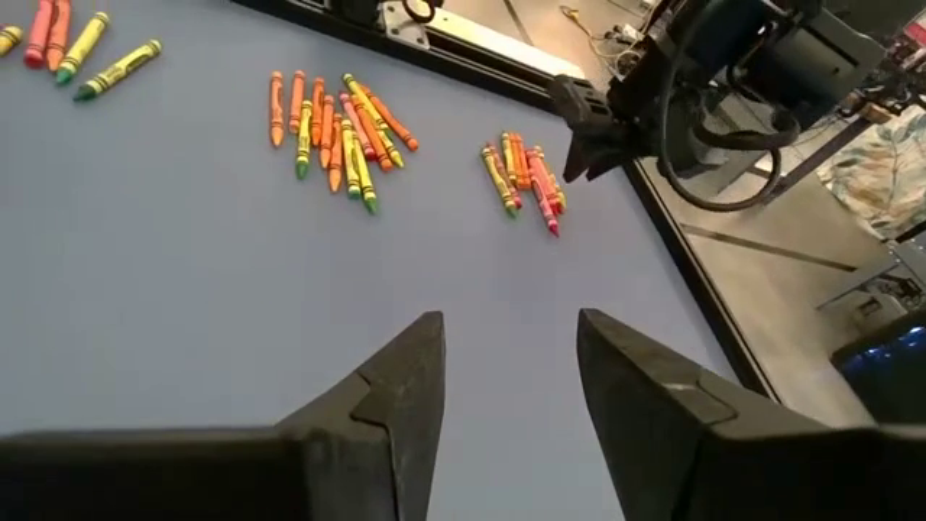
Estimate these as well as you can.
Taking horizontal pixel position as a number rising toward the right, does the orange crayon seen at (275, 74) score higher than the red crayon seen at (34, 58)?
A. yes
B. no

A.

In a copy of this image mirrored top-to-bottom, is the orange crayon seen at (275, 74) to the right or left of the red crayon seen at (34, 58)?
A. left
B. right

B.

